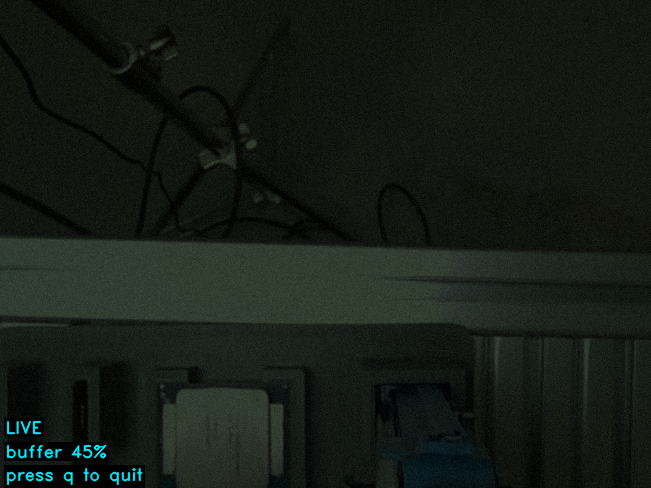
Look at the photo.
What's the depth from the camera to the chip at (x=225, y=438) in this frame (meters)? 0.238m
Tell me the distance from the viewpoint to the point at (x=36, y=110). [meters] 1.175m
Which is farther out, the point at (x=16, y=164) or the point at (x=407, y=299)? the point at (x=16, y=164)
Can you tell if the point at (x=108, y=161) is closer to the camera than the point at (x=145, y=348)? no
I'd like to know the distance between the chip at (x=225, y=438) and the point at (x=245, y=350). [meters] 0.037m
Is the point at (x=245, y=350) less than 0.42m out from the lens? yes
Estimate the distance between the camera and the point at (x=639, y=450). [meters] 0.245m
